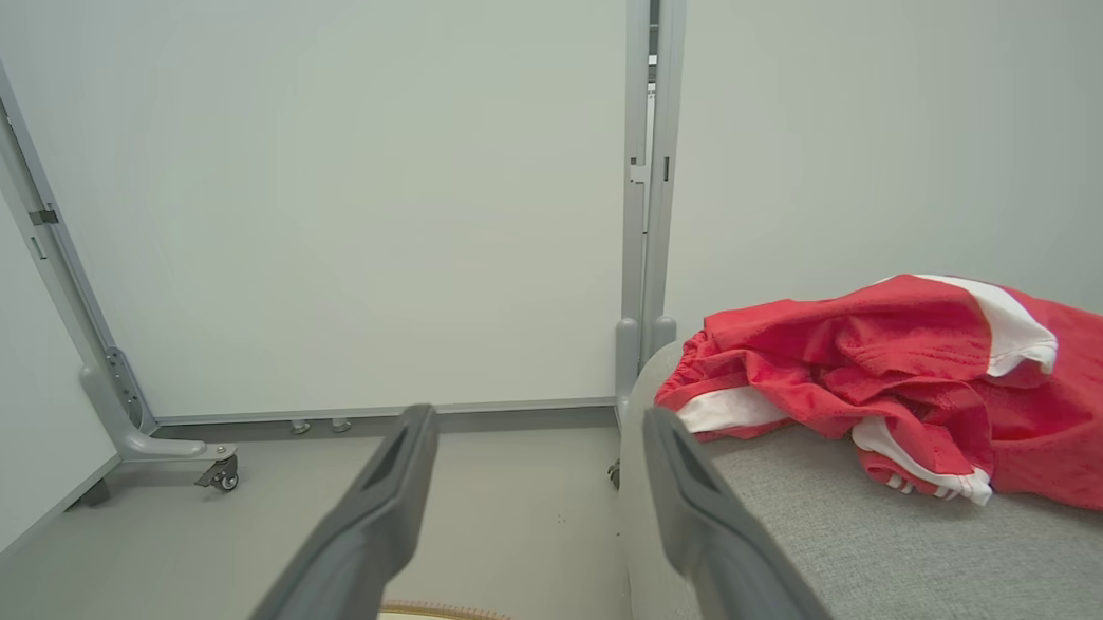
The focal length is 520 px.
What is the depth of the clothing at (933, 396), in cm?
30.1
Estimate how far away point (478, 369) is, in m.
0.969
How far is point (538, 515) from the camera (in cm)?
81.8
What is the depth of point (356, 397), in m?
1.005
